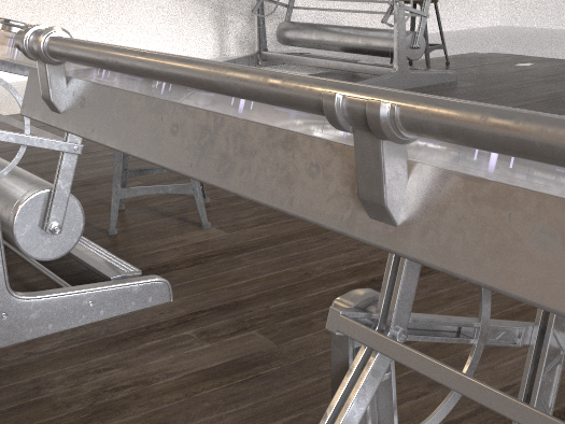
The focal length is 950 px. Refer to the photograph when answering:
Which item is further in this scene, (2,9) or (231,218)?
(2,9)

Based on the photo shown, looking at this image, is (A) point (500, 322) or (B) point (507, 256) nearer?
(B) point (507, 256)

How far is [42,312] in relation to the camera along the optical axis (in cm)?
253

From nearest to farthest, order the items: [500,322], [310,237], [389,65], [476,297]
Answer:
[500,322]
[476,297]
[310,237]
[389,65]

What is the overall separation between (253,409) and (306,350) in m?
0.31

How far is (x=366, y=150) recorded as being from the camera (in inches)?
15.4

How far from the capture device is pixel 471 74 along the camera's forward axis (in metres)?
6.70

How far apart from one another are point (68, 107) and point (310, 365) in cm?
166

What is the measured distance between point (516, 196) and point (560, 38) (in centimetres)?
891

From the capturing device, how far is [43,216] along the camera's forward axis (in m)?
2.57

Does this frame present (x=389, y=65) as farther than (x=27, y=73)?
Yes

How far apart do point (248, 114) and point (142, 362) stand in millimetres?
1932

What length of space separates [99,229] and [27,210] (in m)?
0.91

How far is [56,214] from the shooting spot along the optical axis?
8.37 ft

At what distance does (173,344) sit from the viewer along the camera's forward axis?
245 cm

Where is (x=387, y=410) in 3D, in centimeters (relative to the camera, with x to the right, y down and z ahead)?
(13, 23, 115)

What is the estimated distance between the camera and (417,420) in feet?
6.59

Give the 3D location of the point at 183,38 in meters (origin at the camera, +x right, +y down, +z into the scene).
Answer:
(-0.85, -1.50, 8.16)

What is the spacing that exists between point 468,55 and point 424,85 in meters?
1.67

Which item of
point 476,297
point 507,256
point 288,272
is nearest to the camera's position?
point 507,256

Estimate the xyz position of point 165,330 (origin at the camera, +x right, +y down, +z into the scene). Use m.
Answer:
(-0.30, 0.31, 2.53)

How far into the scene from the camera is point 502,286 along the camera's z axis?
0.35 m

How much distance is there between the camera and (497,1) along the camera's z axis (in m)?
10.1
